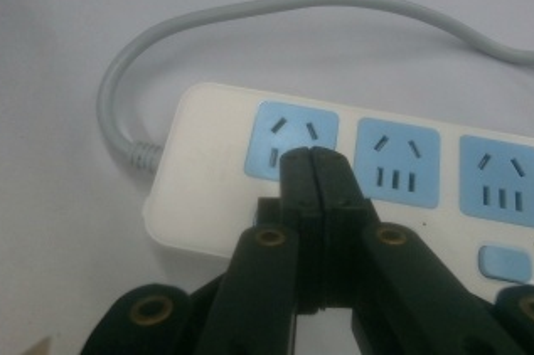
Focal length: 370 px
If this photo were rotated 180 degrees, which side would the blue switch be on, right or left?

Left.

If the strip were slid straight toward the blue switch, would it move right or left across the image?

Right.

